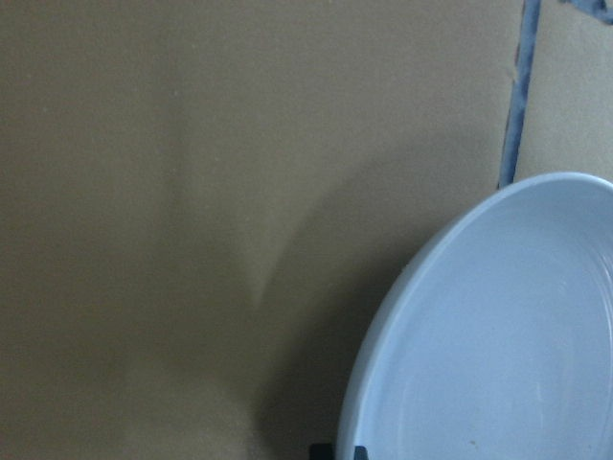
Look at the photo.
The spot at pixel (x=493, y=172) lies at roughly 0.187 m from the camera.
Depth comparison of the spot at pixel (x=117, y=335) and the spot at pixel (x=477, y=41): the farther is the spot at pixel (x=477, y=41).
The Euclidean distance from the spot at pixel (x=493, y=172) to the spot at pixel (x=321, y=237) measures 0.084 m.
In terms of distance to the camera, between the spot at pixel (x=321, y=237) and the spot at pixel (x=73, y=359) the larger belongs to the spot at pixel (x=321, y=237).
